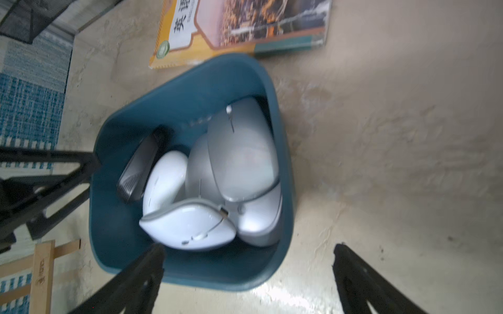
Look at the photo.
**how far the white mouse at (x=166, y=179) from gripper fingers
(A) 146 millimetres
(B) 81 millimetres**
A

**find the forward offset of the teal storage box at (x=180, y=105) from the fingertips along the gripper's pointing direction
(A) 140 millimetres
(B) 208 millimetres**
A

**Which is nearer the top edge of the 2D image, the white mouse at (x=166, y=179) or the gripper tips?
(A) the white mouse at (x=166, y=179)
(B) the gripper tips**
A

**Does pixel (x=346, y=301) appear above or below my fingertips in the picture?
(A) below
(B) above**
A

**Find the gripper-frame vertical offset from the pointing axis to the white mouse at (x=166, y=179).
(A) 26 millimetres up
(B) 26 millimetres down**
B

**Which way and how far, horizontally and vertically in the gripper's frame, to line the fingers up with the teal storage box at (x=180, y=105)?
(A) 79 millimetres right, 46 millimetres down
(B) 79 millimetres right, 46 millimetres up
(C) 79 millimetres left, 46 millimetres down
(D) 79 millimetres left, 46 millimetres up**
D

